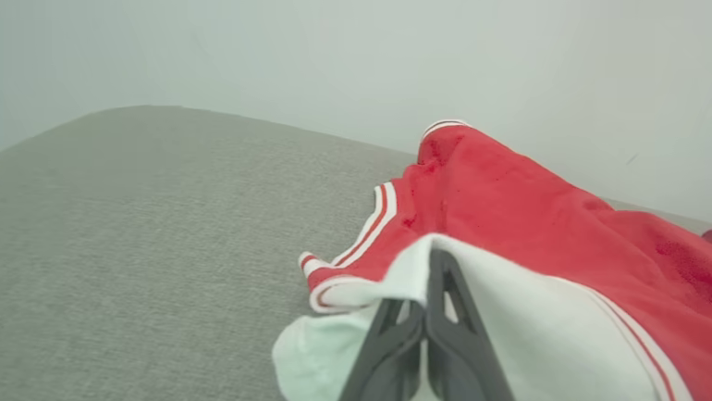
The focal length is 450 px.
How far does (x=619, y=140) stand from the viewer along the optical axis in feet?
1.860

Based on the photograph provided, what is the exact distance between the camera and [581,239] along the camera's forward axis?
29.3 cm

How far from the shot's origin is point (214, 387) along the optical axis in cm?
19.3

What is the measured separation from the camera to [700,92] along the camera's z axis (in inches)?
20.60

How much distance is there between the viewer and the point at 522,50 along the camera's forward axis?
0.552 metres

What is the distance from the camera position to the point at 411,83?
59.6 cm

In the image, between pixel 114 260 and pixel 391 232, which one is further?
pixel 391 232

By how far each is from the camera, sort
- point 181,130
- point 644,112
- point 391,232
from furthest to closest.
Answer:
1. point 644,112
2. point 181,130
3. point 391,232

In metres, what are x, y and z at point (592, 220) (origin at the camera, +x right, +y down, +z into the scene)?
(0.170, 0.014, 0.304)

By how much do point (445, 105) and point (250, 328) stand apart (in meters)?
0.452

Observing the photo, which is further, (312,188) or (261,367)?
(312,188)

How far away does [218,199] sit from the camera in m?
0.320

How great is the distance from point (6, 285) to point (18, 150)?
18.4cm

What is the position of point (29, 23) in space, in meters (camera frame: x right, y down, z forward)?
(-0.429, -0.232, 0.665)

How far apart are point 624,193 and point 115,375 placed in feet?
2.060

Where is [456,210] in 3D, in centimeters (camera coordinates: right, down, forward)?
(7.0, 0.7, 30.7)

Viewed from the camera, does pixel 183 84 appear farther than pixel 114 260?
Yes

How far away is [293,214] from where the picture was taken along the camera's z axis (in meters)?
0.311

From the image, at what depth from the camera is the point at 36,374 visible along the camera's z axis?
195 mm

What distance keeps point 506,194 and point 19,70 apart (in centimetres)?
71.0

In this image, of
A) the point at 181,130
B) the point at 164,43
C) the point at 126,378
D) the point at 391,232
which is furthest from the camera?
the point at 164,43

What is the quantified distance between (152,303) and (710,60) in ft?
2.103

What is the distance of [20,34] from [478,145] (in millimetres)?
653
